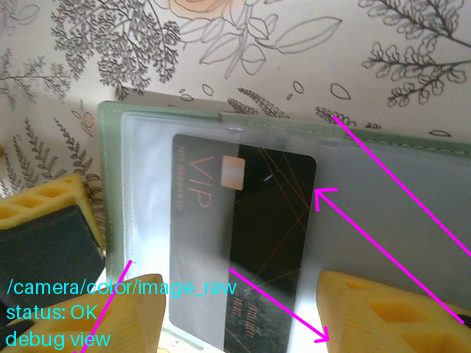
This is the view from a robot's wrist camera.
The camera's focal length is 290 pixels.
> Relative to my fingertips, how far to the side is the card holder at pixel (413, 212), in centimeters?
right: 4.8 cm
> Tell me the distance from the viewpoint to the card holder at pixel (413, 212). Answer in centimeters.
8.0 cm
